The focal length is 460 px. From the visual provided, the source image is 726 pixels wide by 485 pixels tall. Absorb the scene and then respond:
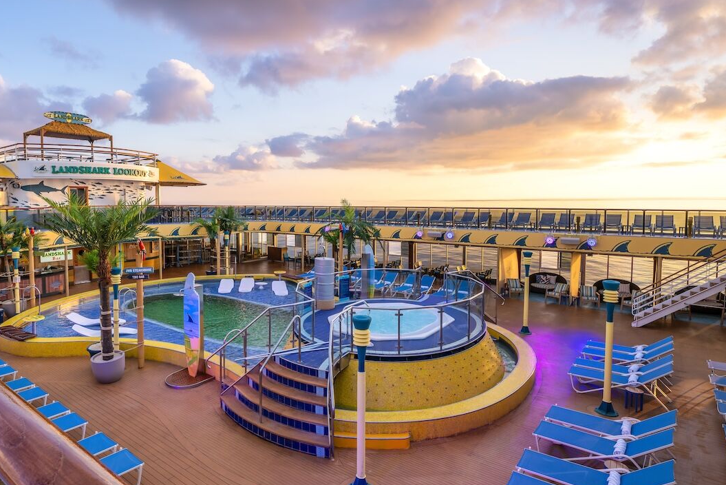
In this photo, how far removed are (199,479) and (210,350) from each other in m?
6.29

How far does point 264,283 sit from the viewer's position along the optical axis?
23343mm

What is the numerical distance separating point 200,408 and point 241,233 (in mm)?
24099

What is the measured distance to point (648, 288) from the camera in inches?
823

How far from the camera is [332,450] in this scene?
8.48 m

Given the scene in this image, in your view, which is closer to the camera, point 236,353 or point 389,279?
point 236,353

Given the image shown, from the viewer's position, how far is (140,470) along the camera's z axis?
23.7ft

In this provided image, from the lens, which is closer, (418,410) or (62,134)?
(418,410)

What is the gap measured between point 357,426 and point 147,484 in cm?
350

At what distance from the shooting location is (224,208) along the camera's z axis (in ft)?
84.6

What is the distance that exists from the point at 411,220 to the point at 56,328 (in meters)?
18.1

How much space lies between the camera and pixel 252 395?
9649mm

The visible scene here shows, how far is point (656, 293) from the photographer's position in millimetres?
19027

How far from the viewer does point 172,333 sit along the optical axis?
602 inches

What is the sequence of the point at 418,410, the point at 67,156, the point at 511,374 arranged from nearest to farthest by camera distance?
the point at 418,410, the point at 511,374, the point at 67,156

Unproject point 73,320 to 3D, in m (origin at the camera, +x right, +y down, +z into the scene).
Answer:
(-10.89, 2.95, 16.18)

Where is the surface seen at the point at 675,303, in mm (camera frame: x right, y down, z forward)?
(10288, 1996, 17268)

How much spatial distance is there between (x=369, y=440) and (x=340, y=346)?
6.48ft

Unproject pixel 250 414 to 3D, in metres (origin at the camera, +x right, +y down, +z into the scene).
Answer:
(-2.31, 3.43, 9.21)

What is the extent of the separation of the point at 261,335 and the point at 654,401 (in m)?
10.1

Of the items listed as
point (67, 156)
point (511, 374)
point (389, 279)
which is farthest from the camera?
point (67, 156)

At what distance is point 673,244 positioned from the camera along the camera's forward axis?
64.3 feet

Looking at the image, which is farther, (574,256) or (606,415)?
(574,256)
